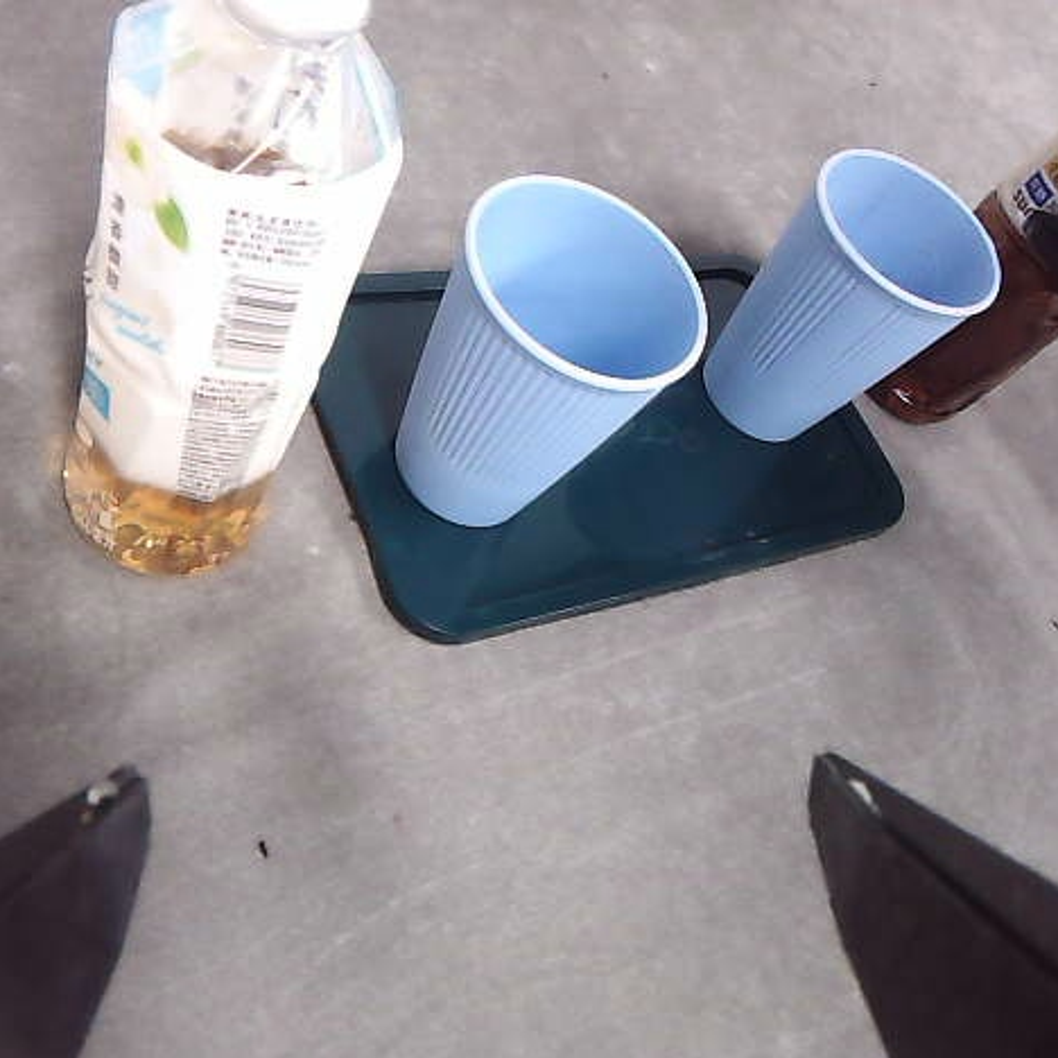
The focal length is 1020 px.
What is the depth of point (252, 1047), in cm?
28.3
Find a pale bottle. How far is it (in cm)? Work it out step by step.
Location: (229, 272)
Edges: (87, 267), (348, 297)
Size in pixels = √((348 − 87)² + (297 − 267)²) = 263 px
True size ≈ 6.2 cm
Distance from the camera = focal length × true size / size in pixels = 1020 × 6.2 / 263 = 24.0 cm
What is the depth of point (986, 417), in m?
0.55
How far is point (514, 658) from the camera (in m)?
0.37
